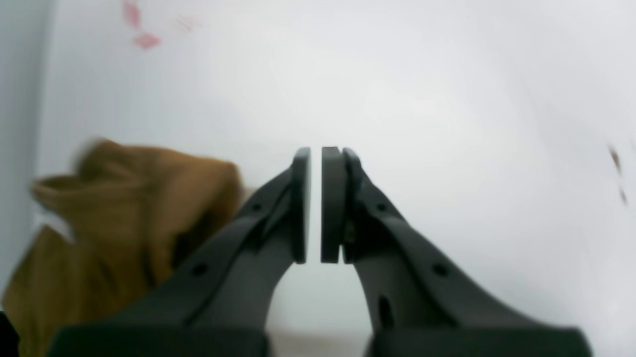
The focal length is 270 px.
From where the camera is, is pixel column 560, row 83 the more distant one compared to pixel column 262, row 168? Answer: no
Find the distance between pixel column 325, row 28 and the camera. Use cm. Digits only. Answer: 17.5
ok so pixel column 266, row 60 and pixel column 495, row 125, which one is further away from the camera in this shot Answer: pixel column 266, row 60
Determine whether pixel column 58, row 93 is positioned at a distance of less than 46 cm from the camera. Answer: yes
